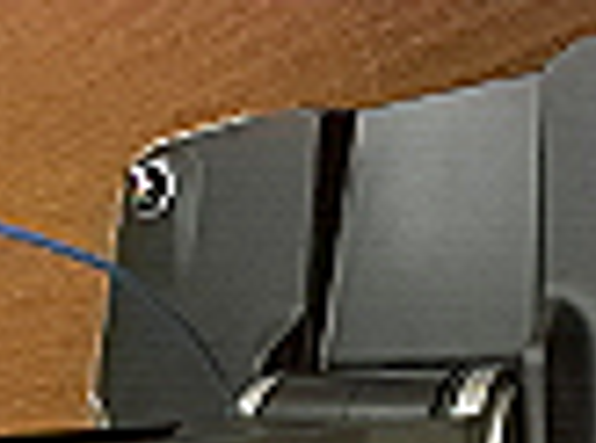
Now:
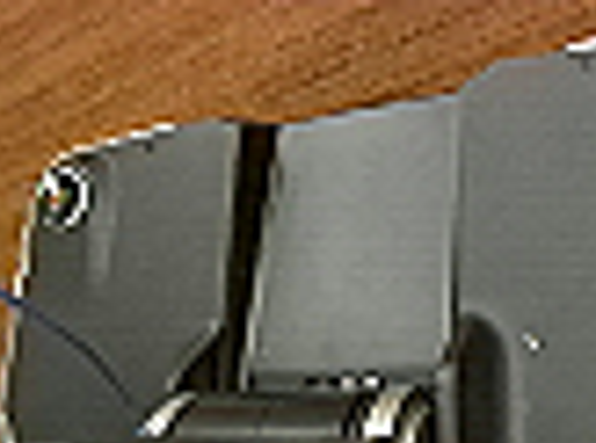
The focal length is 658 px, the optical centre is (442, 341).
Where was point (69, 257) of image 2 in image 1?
[156, 243]
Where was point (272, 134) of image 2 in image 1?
[352, 119]
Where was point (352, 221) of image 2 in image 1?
[431, 205]
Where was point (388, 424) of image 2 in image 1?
[477, 405]
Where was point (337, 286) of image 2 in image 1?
[418, 270]
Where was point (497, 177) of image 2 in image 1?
[584, 157]
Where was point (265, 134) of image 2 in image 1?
[344, 120]
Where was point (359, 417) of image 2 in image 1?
[447, 400]
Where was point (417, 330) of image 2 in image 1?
[503, 314]
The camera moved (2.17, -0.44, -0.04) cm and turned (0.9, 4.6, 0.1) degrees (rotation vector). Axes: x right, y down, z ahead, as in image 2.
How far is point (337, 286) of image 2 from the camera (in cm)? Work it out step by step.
In image 1: (418, 270)
Lens distortion: small
With the camera's turn undone = (418, 270) rotated by (-0.9, -4.6, -0.1) degrees = (365, 280)
Parallax in x = 365 - 337 = 28 px
Pixels from centre = 365 - 442 = -77 px
Depth = (focal length * move right - pixels from centre * move ahead) / parallax = (658 * 2.17 - (-77) * (-0.04)) / 28 = (1427.86 - 3.08) / 28 = 1424.78 / 28 = 50.9 cm
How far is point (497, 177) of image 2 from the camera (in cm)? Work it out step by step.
In image 1: (584, 157)
Lens distortion: small
With the camera's turn undone = (584, 157) rotated by (-0.9, -4.6, -0.1) degrees = (529, 170)
Parallax in x = 529 - 497 = 32 px
Pixels from centre = 529 - 442 = 87 px
Depth = (focal length * move right - pixels from centre * move ahead) / parallax = (658 * 2.17 - 87 * (-0.04)) / 32 = (1427.86 - (-3.48)) / 32 = 1431.34 / 32 = 44.7 cm
